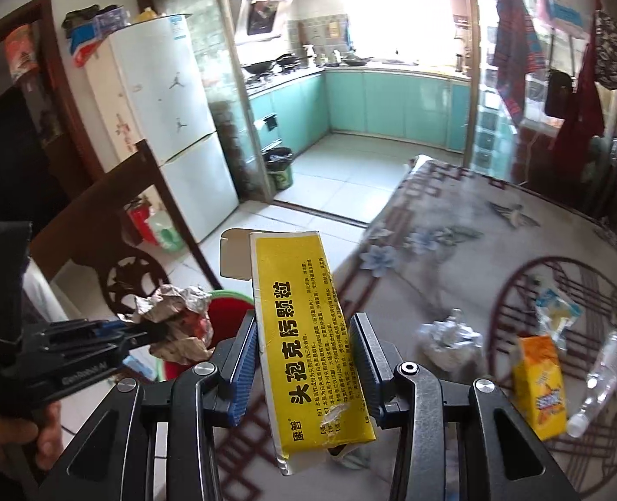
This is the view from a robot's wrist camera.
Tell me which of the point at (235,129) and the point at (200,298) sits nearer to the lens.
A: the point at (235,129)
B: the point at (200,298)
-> B
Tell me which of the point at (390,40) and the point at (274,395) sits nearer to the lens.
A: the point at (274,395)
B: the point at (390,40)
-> A
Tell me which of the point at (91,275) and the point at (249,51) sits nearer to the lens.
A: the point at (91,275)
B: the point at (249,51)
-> A
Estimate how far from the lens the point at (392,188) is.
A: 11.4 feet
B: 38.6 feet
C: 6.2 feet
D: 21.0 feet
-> C
